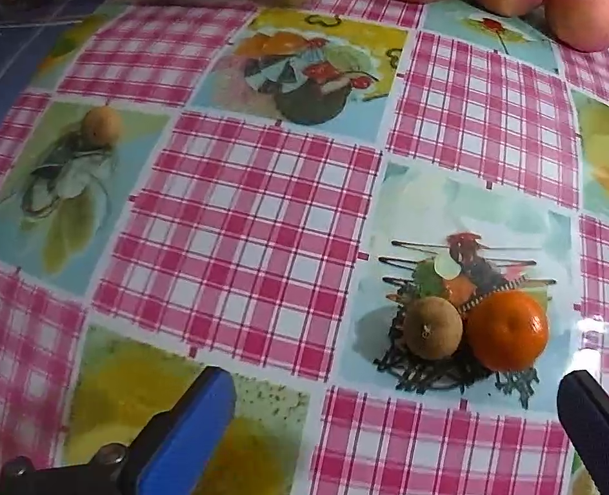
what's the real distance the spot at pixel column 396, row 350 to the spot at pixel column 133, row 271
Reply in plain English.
Straight line: 132 millimeters.

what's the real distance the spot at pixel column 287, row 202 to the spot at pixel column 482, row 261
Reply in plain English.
Straight line: 102 millimeters.

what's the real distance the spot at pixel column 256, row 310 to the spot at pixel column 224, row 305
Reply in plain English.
Straight line: 15 millimeters.

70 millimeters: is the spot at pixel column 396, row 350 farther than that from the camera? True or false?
True.

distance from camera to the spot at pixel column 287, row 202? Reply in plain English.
The camera is 197 millimeters from the spot at pixel column 287, row 202.

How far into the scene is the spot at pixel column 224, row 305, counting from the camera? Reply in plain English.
The camera is 178 millimeters from the spot at pixel column 224, row 305.

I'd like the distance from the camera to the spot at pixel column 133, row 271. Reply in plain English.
It's roughly 185 millimeters from the lens.

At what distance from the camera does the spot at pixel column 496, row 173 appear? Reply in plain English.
It's roughly 203 millimeters from the lens.

